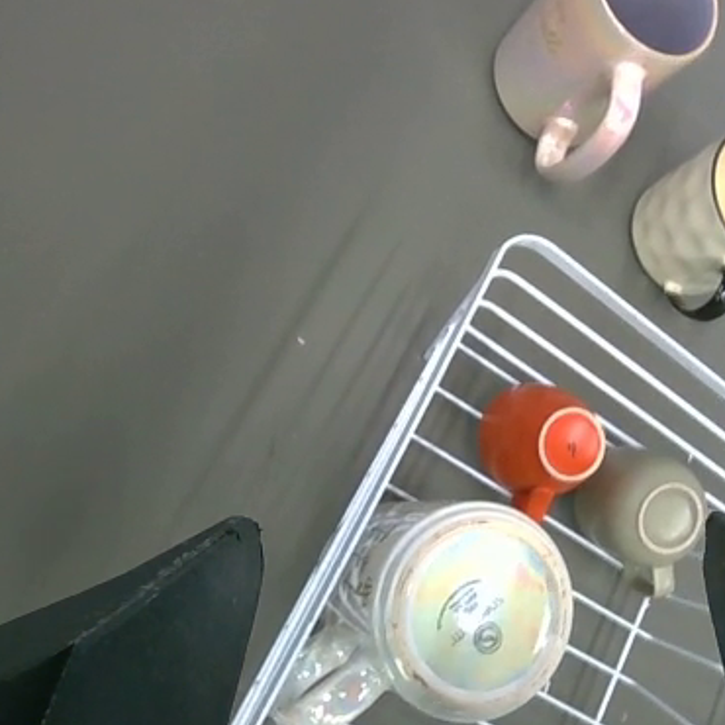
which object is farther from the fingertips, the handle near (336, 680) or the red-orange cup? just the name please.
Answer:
red-orange cup
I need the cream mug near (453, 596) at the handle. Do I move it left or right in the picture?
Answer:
left
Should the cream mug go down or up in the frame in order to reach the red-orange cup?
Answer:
up
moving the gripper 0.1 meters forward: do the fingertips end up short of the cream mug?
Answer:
no
